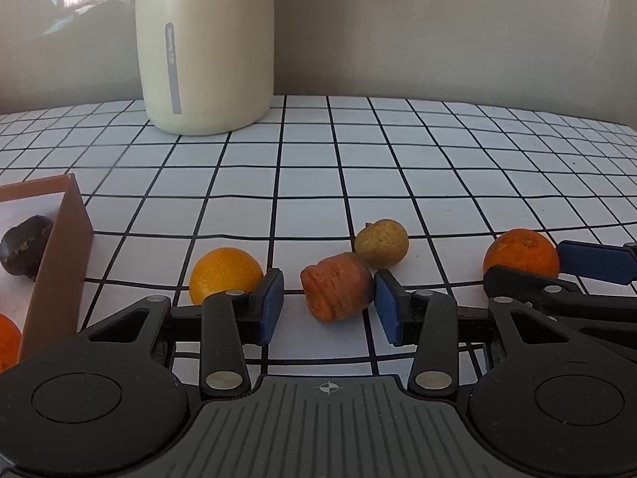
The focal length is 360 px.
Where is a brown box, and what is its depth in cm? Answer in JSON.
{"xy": [60, 272], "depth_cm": 13.3}
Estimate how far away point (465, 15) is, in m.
0.390
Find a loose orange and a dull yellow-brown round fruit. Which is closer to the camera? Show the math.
Loose orange: at (225, 275), depth ≈ 14.6 cm
Dull yellow-brown round fruit: at (381, 244), depth ≈ 17.9 cm
Comparison: 14.6 < 17.9
Closer to the camera: loose orange
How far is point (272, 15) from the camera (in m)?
0.305
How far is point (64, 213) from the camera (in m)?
0.149
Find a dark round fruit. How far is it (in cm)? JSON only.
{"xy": [24, 251], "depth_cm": 14.0}
